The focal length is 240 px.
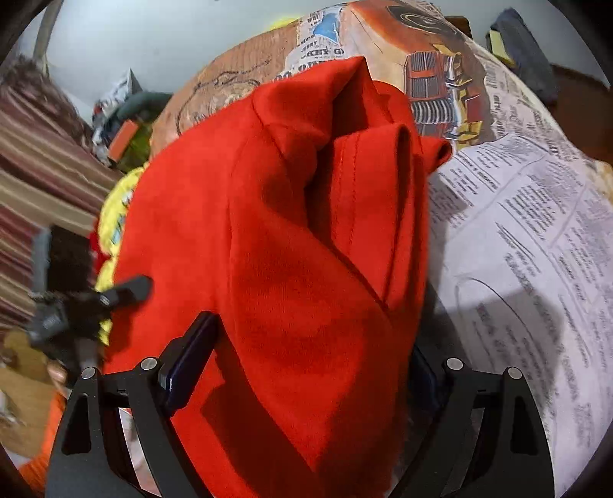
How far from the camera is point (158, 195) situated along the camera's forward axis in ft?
0.468

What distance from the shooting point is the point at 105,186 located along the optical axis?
1.287 m

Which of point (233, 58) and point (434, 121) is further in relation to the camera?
point (233, 58)

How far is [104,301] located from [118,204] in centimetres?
50.5

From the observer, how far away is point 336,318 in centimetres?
6.7

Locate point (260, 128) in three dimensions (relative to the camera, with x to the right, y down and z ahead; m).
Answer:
(-0.013, -0.041, 0.069)

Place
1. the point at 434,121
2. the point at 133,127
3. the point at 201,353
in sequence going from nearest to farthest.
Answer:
the point at 201,353
the point at 434,121
the point at 133,127

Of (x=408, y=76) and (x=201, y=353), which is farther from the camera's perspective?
(x=408, y=76)

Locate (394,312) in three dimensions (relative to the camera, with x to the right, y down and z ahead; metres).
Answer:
(0.033, 0.020, 0.075)

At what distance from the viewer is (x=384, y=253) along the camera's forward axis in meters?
0.075

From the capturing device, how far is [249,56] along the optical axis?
1.302 ft

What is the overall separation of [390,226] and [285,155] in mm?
42

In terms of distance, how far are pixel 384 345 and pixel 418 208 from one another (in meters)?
0.051

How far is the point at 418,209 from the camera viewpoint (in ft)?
0.260

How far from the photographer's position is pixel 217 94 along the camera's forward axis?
401 mm

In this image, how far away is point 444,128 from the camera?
6.60 inches

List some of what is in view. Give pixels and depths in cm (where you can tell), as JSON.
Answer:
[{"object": "yellow patterned cloth", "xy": [115, 214], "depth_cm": 46.9}, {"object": "printed bed cover", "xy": [536, 230]}, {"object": "dark garment", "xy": [525, 49]}]

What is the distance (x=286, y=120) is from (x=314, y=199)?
0.103 ft
